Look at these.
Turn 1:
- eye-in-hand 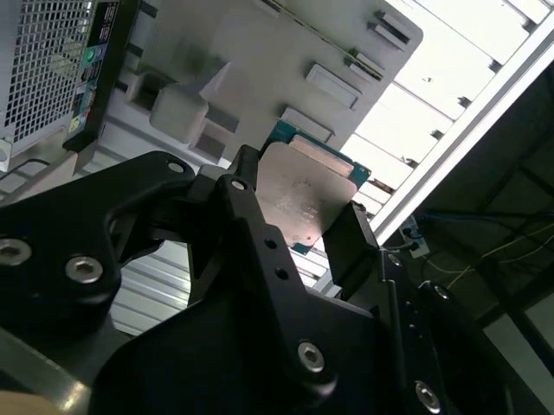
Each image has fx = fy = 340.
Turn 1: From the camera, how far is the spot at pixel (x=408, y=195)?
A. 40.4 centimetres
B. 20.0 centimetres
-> A
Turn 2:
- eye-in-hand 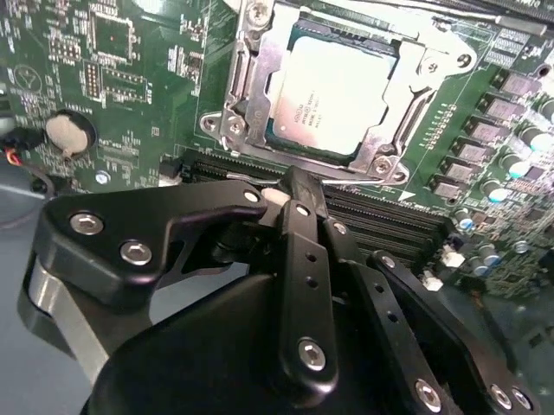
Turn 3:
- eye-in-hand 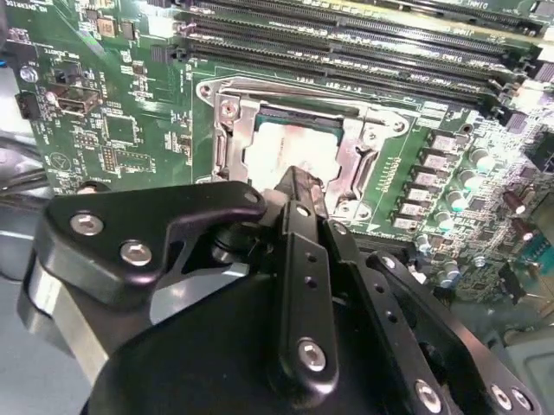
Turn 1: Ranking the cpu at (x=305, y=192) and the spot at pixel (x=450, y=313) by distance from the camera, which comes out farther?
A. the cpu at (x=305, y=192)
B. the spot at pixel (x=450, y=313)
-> A
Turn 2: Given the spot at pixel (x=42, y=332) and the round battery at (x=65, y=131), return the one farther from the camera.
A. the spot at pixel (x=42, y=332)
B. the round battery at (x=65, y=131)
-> B
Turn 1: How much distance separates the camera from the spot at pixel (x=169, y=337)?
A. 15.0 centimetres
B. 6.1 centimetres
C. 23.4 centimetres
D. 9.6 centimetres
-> B
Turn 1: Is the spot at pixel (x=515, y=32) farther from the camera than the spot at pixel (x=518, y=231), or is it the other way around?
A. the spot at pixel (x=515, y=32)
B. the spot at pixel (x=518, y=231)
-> B
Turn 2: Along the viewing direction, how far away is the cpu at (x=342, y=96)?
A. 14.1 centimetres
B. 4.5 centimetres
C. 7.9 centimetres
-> A
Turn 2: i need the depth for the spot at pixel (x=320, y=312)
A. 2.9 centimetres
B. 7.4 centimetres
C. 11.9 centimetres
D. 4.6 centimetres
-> B
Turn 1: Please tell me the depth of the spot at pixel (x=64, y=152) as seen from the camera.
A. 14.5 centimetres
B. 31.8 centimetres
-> B
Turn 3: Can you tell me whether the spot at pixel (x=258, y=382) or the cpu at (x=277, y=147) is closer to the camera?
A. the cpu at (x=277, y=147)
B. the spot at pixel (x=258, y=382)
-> B
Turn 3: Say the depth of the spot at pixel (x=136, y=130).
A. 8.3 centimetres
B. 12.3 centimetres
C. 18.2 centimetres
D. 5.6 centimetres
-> C
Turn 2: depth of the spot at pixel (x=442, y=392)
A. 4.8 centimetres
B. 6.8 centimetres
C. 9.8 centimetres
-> B
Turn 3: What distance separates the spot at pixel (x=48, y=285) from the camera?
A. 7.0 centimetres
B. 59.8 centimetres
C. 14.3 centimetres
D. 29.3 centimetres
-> A
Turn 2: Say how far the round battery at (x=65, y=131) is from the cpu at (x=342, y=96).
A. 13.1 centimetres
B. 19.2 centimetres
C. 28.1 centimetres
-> A
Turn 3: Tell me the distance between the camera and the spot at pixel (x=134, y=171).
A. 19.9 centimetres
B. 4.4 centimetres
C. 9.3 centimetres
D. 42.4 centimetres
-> A
